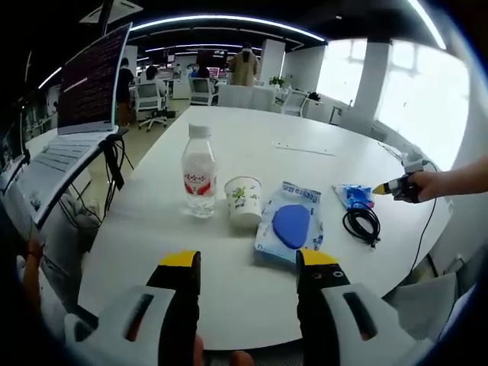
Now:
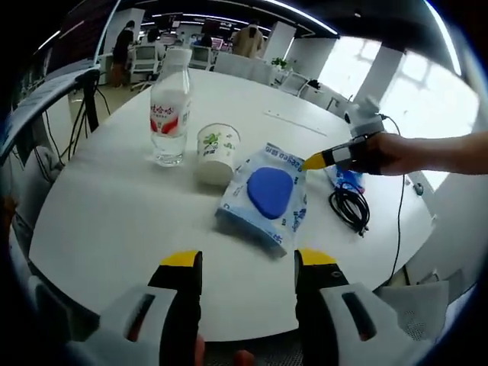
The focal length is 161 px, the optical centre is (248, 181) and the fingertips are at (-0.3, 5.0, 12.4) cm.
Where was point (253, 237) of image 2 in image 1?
[284, 267]
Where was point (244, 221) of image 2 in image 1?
[275, 256]
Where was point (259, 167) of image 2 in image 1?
[280, 206]
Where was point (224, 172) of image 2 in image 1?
[254, 220]
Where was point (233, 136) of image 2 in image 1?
[256, 186]
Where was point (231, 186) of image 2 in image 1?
[260, 228]
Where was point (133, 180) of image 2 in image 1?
[176, 232]
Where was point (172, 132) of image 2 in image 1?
[206, 193]
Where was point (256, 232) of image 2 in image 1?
[286, 263]
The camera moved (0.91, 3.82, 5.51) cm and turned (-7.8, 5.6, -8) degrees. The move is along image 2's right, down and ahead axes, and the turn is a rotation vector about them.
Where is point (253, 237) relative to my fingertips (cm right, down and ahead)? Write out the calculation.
Same point in image 1: (284, 267)
Lens distortion: too large to triangulate
Depth ≈ 20.0 cm
Right of the camera ≈ 0.7 cm
Down from the camera ≈ 7.2 cm
From the fingertips = (right, down, depth) − fingertips = (0.7, 7.2, 20.0) − (-0.3, 5.0, 12.4) = (1.0, 2.2, 7.6) cm
Is that point where the fingertips would close? no
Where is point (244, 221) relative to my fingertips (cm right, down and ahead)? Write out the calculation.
Same point in image 1: (275, 256)
Lens distortion: too large to triangulate
Depth ≈ 18.5 cm
Right of the camera = (x − centre x) × depth / focal length = (244 − 248) × 18.5 / 161 = -0.5 cm
Down from the camera = (y − centre y) × depth / focal length = (221 − 181) × 18.5 / 161 = 4.6 cm
From the fingertips = (right, down, depth) − fingertips = (-0.5, 4.6, 18.5) − (-0.3, 5.0, 12.4) = (-0.2, -0.4, 6.1) cm
Is that point where the fingertips would close? no
